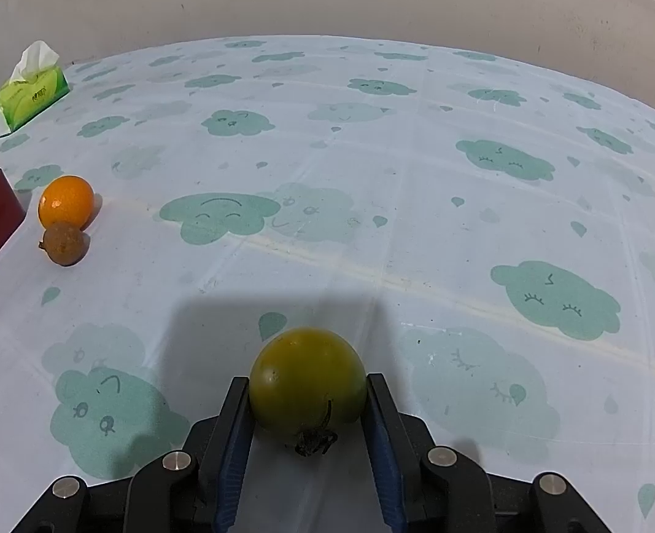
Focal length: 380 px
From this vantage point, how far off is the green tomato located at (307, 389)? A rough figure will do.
4 inches

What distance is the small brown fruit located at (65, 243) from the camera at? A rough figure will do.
7 inches

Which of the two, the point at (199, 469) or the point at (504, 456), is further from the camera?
the point at (504, 456)

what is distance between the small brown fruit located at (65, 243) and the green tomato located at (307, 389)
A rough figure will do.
6 inches

